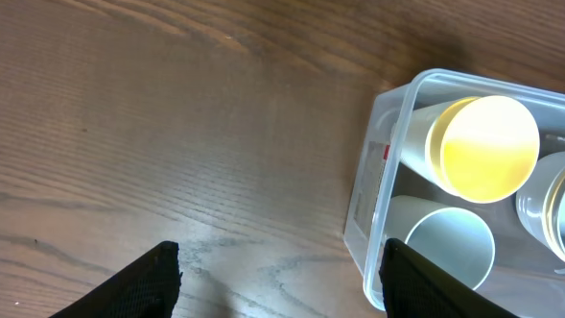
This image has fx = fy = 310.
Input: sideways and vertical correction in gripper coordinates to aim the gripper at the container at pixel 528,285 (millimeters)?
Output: Right 292mm; down 228mm.
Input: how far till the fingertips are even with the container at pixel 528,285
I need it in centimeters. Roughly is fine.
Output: ~18cm.
